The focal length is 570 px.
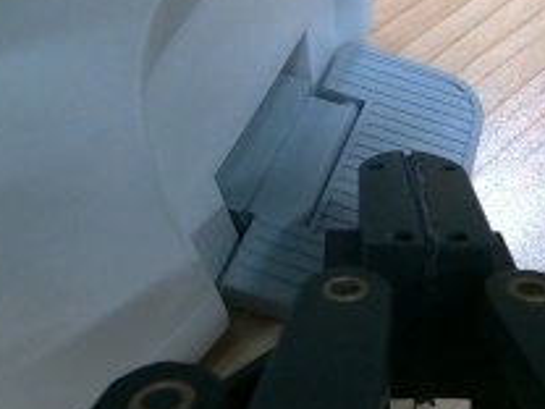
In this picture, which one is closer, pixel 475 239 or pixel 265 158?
pixel 475 239

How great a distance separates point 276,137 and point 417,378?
62 millimetres

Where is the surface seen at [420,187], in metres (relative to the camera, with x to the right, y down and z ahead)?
(0.025, -0.003, 0.094)

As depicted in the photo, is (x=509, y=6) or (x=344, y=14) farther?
(x=509, y=6)

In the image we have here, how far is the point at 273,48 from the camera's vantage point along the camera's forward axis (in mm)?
107

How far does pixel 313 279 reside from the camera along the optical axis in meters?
0.078

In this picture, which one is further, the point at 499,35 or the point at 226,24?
the point at 499,35

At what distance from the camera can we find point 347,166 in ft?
0.398

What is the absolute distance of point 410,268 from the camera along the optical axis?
80 mm

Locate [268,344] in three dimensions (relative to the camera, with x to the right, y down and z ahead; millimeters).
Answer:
(0, 28, 114)

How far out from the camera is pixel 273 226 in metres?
0.116

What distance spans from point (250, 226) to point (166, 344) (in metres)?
0.033

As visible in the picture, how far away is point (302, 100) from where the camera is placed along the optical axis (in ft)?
0.426

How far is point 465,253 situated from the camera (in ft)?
0.254

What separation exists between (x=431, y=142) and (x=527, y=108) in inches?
1.36

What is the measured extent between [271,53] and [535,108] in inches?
2.89

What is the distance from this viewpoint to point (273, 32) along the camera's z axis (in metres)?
0.105
